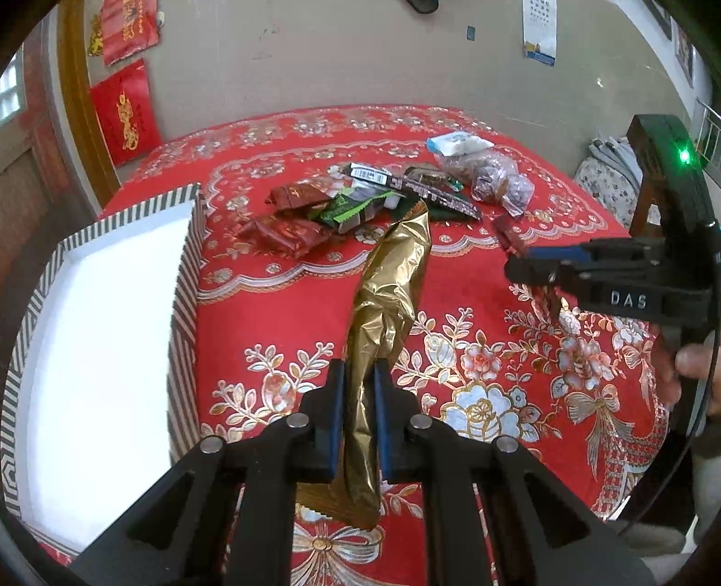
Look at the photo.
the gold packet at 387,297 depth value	0.131 meters
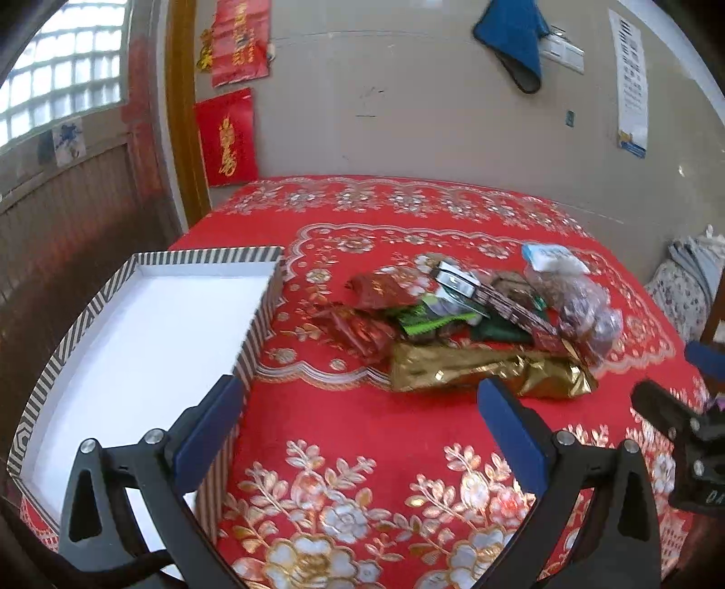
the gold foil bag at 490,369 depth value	0.172 meters
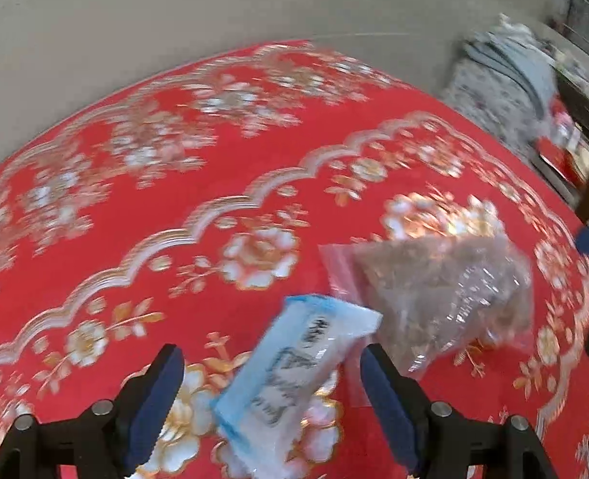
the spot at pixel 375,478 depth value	0.104 meters
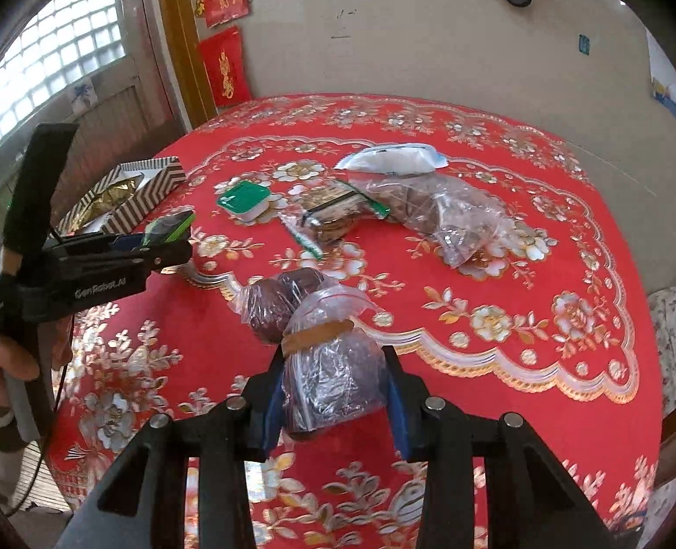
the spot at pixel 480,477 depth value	0.095 meters
